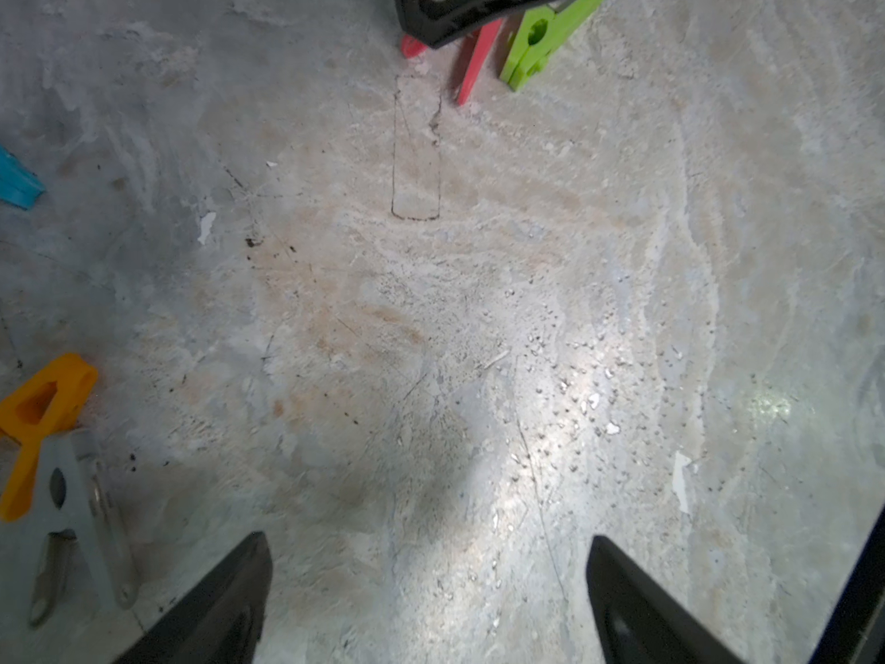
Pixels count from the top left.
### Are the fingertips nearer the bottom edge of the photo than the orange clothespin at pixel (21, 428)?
Yes

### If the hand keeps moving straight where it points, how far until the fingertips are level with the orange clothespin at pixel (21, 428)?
3.2 centimeters

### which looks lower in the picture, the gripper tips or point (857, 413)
The gripper tips

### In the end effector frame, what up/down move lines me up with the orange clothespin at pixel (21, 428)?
0.7 centimeters up

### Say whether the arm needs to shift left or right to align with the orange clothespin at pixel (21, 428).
Left

